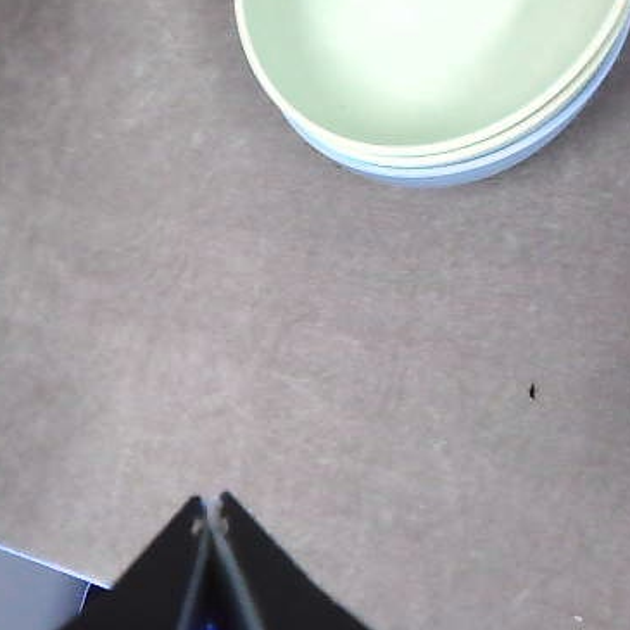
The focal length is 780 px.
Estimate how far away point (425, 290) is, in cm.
33.3
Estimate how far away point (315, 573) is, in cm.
33.0
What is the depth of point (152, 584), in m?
0.097
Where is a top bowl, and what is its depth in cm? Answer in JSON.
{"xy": [408, 56], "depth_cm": 34.4}
